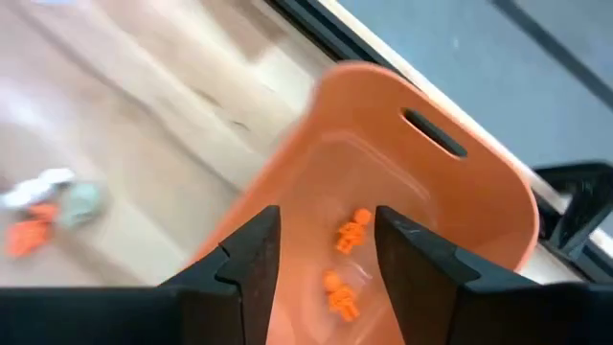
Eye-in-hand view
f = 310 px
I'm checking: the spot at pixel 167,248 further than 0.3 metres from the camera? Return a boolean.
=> False
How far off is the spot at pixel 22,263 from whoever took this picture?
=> 0.210 metres.
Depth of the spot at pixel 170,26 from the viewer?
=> 0.242 metres.
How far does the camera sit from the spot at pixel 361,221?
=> 0.221 metres.
